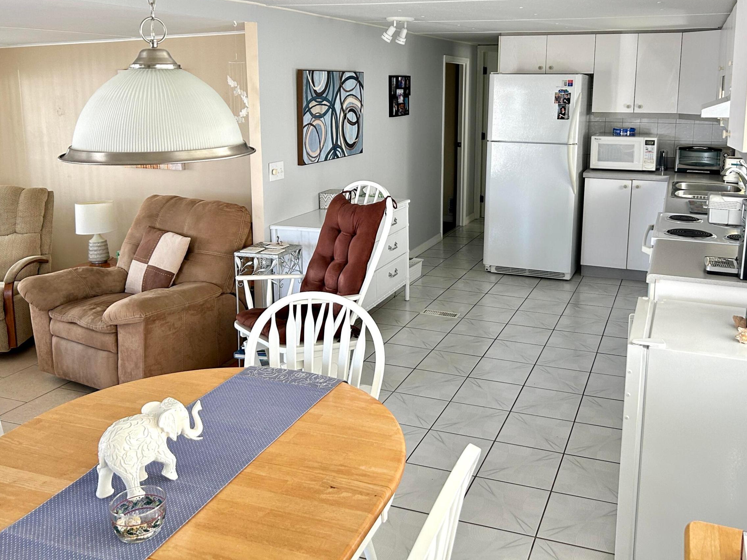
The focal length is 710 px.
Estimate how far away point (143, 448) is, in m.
1.619
